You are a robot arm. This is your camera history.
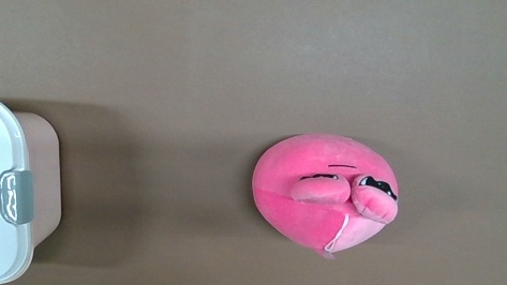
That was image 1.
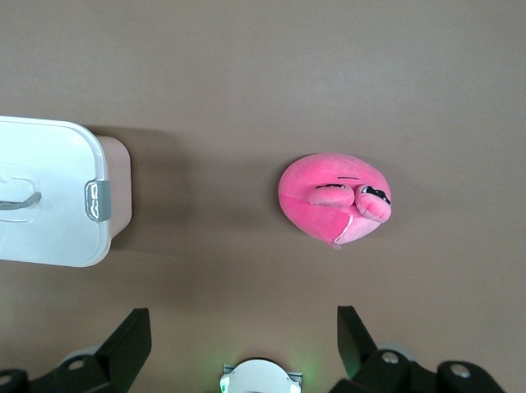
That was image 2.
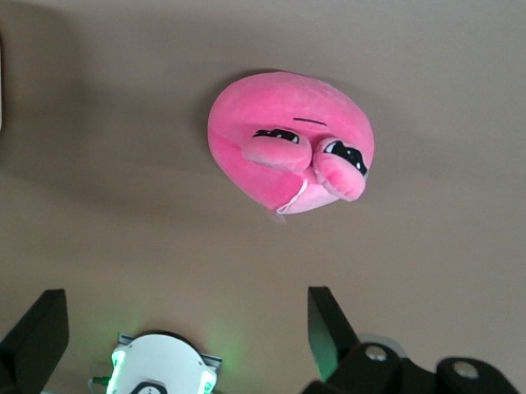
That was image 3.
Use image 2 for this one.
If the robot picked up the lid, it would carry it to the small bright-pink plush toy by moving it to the right in the frame.
